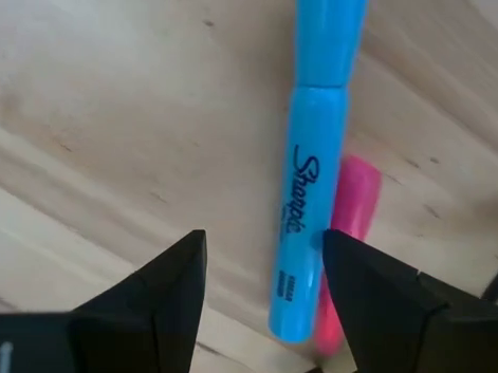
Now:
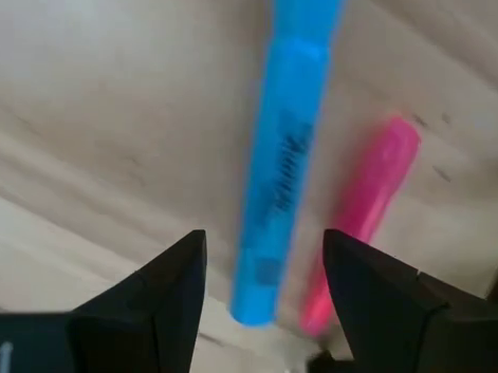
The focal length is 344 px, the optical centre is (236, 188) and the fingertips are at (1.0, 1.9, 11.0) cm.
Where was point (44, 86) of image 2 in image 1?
[86, 114]
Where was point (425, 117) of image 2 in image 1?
[415, 159]
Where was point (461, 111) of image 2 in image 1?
[448, 155]
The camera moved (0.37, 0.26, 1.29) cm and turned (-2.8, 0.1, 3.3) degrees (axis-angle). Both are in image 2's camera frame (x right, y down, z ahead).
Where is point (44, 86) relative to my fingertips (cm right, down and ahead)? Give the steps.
Match in image 1: (86, 114)
Lens distortion: small
Corrected for the turn = (86, 114) rotated by (2.8, -0.1, -3.3) degrees = (79, 105)
Parallax in x = 79 - 44 = 35 px
Pixels from centre = 79 - 236 = -157 px
Depth = (focal length * move right - pixels from centre * move ahead) / parallax = (344 * 0.37 - (-157) * 1.29) / 35 = (127.28 - (-202.53)) / 35 = 329.81 / 35 = 9.4 cm
Right of the camera = (x - centre x) * depth / focal length = (44 - 236) * 9.4 / 344 = -5.2 cm
Down from the camera = (y - centre y) * depth / focal length = (86 - 188) * 9.4 / 344 = -2.8 cm
Offset = (right, down, depth) - fingertips = (-5.2, -2.8, 9.4) - (1.0, 1.9, 11.0) = (-6.2, -4.7, -1.6) cm
Between the fingers? no
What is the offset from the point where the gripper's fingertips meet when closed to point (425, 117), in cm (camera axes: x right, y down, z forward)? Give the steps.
Match in image 1: (415, 159)
Lens distortion: small
Corrected for the turn = (415, 159) rotated by (2.8, -0.1, -3.3) degrees = (413, 132)
Parallax in y = 132 - 117 = 15 px
Pixels from centre = 132 - 188 = -56 px
Depth = (focal length * move down - pixels from centre * move ahead) / parallax = (344 * 0.26 - (-56) * 1.29) / 15 = (89.44 - (-72.24)) / 15 = 161.68 / 15 = 10.8 cm
Right of the camera = (x - centre x) * depth / focal length = (425 - 236) * 10.8 / 344 = 5.9 cm
Down from the camera = (y - centre y) * depth / focal length = (117 - 188) * 10.8 / 344 = -2.2 cm
Offset = (right, down, depth) - fingertips = (5.9, -2.2, 10.8) - (1.0, 1.9, 11.0) = (4.9, -4.1, -0.2) cm
Between the fingers? no
